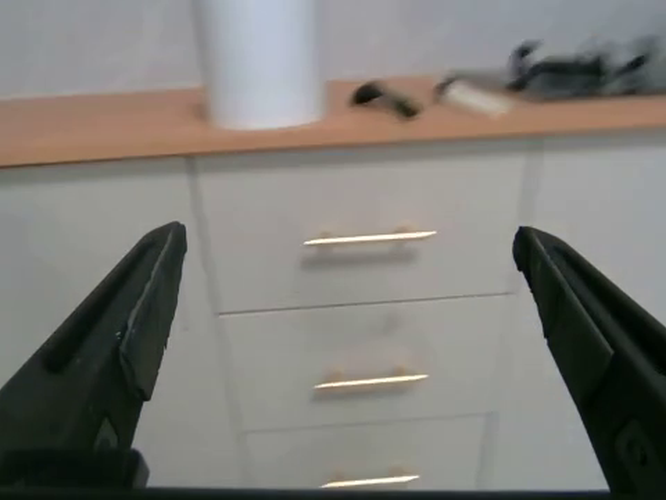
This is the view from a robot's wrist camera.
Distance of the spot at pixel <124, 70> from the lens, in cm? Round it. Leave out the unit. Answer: 98
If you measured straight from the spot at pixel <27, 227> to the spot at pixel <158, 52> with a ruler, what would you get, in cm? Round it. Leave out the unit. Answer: 60
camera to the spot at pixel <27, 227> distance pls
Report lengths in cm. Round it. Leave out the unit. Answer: 53
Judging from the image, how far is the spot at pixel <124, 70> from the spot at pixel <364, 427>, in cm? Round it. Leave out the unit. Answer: 89
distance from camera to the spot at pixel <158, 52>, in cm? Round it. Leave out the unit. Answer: 97
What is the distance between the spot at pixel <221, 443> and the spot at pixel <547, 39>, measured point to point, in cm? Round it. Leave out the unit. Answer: 110
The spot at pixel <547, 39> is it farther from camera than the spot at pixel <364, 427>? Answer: yes
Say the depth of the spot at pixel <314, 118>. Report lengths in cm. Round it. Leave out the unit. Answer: 53
